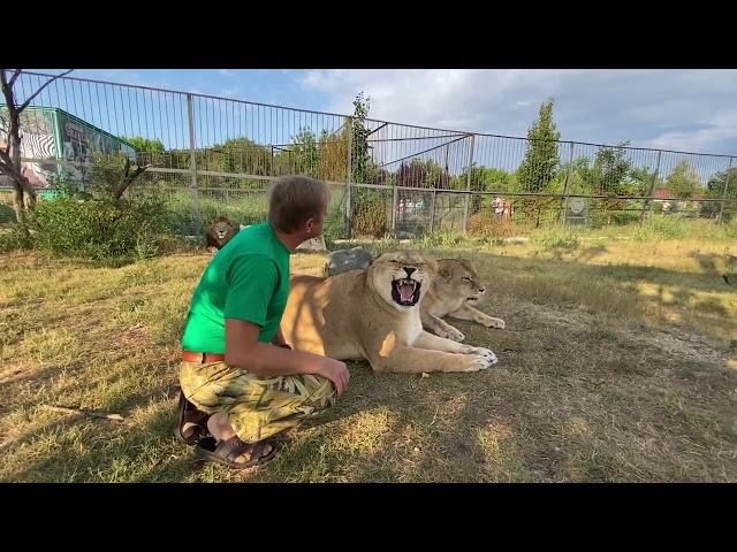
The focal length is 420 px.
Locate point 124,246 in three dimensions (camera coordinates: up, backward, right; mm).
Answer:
(595, -8547, -4937)

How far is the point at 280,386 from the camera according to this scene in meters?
2.39

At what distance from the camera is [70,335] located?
4375mm

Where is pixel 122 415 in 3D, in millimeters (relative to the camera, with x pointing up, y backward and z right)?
(-986, -2973, -1733)

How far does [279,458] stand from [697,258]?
1074 cm

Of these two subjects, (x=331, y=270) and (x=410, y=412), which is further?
(x=331, y=270)

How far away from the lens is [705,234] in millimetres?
14398

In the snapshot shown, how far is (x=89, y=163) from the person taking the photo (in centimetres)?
945

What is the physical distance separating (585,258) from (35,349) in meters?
10.8

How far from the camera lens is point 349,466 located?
101 inches

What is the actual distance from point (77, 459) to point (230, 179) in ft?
34.2

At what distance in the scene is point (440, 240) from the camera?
12.8 meters

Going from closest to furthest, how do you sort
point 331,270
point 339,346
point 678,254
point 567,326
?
point 339,346, point 567,326, point 331,270, point 678,254

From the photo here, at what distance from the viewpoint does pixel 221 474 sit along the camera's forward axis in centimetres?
243

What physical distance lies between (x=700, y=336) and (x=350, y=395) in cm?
454

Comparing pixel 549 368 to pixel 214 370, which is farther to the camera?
pixel 549 368

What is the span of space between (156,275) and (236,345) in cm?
585

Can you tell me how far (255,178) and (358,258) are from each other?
5764 millimetres

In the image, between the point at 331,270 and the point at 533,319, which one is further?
the point at 331,270

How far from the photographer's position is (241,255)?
213cm

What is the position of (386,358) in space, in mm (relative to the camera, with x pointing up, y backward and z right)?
(-741, -3795, 161)

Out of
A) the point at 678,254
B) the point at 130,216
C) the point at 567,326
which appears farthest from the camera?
the point at 678,254

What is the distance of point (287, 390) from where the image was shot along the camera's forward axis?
239 cm
